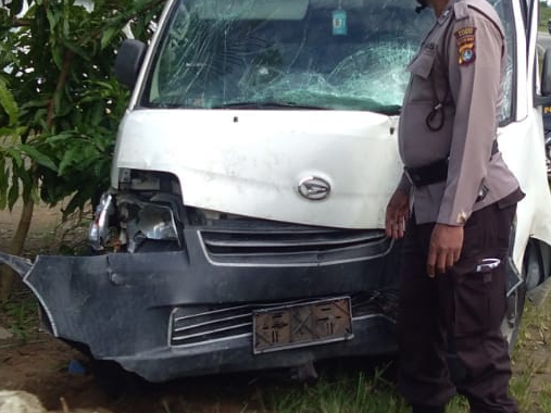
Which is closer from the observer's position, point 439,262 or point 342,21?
point 439,262

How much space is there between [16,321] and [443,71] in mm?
3582

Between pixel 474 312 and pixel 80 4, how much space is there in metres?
3.86

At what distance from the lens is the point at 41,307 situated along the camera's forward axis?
3.92 m

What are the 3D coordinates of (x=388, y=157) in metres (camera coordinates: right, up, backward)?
(0.46, 0.20, -4.20)

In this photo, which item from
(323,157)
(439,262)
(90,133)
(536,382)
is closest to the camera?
(439,262)

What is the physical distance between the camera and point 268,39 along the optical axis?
5.02 meters

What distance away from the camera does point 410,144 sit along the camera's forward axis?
3.73 m

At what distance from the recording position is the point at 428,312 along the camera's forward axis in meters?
3.88

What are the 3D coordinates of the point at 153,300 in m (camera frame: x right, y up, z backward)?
(-0.45, -0.36, -4.01)

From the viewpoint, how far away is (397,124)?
4367 mm

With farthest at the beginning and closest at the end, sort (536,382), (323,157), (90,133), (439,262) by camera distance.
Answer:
(90,133) > (536,382) > (323,157) > (439,262)

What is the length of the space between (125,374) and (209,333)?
20.0 inches

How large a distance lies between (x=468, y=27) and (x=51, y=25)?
3133 mm

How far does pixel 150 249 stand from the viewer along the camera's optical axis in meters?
4.29

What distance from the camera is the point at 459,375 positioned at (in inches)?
149

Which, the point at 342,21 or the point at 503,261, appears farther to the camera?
the point at 342,21

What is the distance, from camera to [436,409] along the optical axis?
156 inches

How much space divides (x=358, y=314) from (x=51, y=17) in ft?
9.31

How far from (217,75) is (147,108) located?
0.36 m

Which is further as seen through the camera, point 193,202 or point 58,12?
point 58,12

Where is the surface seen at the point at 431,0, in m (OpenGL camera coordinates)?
(0.58, 0.77, -3.84)

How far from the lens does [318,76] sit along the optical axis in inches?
188
